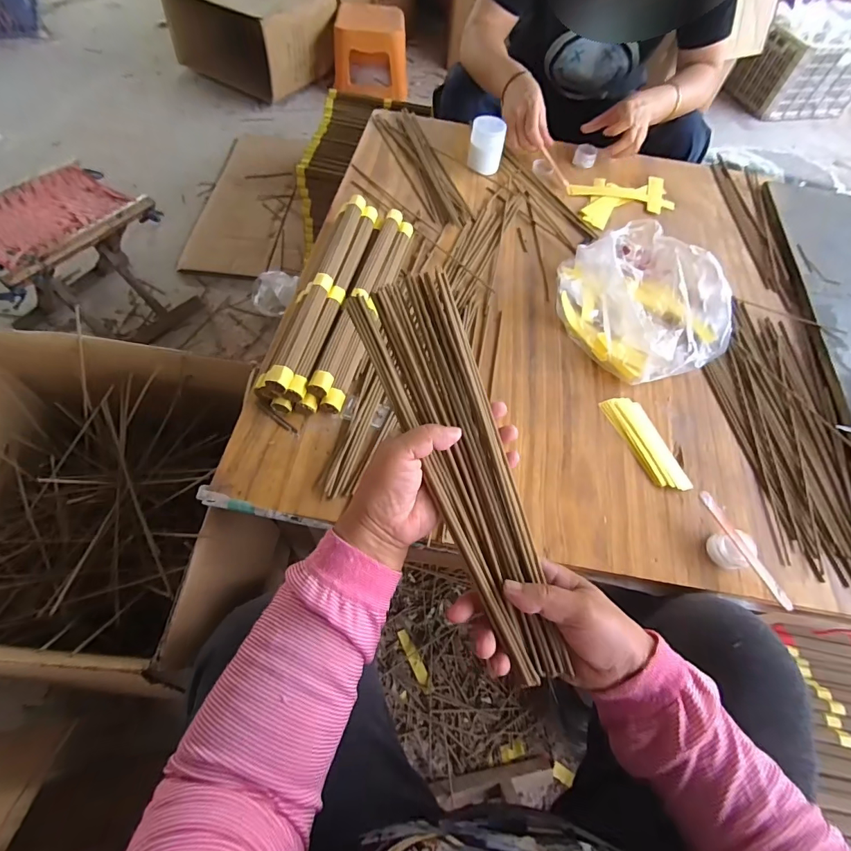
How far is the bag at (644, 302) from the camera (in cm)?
55.3
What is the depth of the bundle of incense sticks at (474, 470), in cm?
32.6
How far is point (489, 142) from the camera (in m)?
0.68
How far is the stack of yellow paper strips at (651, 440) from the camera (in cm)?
49.7
